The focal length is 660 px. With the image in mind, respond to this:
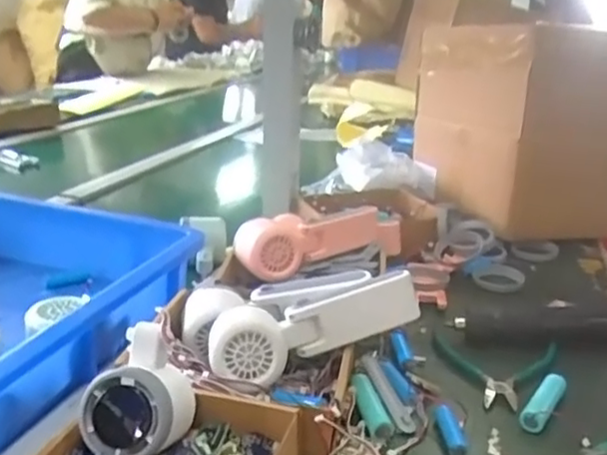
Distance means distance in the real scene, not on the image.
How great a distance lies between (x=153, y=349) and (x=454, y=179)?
2.426ft

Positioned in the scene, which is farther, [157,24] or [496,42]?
[157,24]

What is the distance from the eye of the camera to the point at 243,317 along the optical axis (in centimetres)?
50.0

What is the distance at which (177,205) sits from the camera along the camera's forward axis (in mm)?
1756

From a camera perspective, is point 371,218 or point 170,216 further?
point 170,216

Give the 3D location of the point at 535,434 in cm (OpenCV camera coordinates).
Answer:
(18.0, 16.0, 50.4)

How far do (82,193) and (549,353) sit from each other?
75.8cm

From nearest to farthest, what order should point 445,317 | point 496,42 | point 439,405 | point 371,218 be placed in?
point 439,405, point 445,317, point 371,218, point 496,42

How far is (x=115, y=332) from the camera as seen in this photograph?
0.589 meters

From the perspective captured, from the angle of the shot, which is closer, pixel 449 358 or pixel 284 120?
pixel 449 358

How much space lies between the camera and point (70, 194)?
104.0 centimetres

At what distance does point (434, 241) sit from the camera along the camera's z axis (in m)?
0.819

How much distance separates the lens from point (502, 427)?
511 mm

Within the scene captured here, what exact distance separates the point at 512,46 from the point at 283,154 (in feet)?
1.106

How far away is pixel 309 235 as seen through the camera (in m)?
0.693

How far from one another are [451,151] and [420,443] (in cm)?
61.4

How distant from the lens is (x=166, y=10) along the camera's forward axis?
2400 mm

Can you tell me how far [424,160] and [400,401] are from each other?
603 millimetres

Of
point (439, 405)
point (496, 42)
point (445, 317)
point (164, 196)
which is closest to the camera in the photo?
point (439, 405)

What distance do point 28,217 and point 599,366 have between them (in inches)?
24.74

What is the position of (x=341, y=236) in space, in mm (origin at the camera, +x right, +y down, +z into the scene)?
(42, 10, 719)

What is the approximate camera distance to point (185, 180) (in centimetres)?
166.8

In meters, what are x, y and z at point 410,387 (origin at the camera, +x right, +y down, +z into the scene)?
(0.089, 0.133, 0.545)
